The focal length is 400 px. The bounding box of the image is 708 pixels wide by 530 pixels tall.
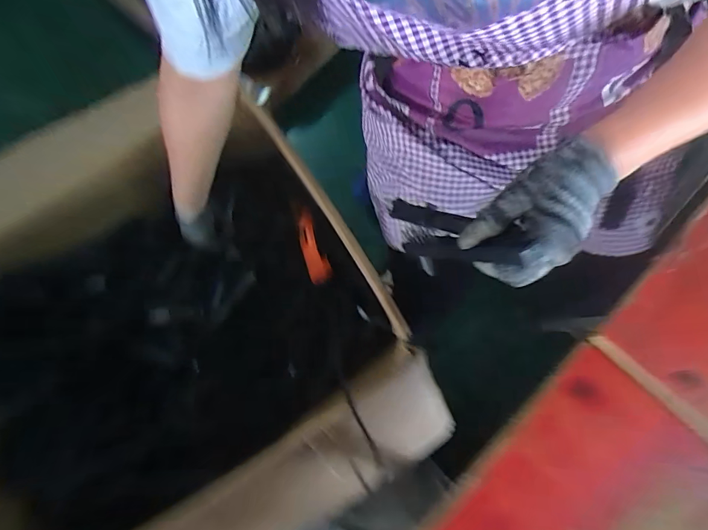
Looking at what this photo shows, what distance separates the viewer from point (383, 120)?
1.742 ft

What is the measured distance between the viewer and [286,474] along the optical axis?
22.88 inches

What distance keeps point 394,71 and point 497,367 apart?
2.801 feet

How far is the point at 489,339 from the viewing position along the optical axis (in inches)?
43.48

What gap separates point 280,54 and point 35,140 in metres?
0.66

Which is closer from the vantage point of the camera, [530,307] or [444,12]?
[444,12]

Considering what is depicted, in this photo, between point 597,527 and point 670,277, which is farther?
point 670,277

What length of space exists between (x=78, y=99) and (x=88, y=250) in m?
0.47

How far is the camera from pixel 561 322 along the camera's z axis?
102.4cm

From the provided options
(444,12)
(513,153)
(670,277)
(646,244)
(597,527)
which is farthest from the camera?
(646,244)

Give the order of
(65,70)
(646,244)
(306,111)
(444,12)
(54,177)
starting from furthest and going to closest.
(306,111) → (65,70) → (54,177) → (646,244) → (444,12)

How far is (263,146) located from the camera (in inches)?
29.75

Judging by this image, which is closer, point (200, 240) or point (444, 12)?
point (444, 12)

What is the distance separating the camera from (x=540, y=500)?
358 millimetres

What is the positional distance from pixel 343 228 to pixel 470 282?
0.67 meters

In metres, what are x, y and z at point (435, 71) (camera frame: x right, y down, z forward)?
(0.088, -0.211, 0.438)

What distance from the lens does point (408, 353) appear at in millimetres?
572

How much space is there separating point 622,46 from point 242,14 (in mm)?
366

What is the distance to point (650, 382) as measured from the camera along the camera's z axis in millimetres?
370

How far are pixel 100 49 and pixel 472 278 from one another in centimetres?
127.0

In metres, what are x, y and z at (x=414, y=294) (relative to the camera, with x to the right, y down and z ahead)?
(0.174, 0.085, 1.163)

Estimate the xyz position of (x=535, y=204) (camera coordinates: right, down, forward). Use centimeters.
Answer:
(13.2, -4.4, 29.1)

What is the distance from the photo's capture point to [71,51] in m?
1.12
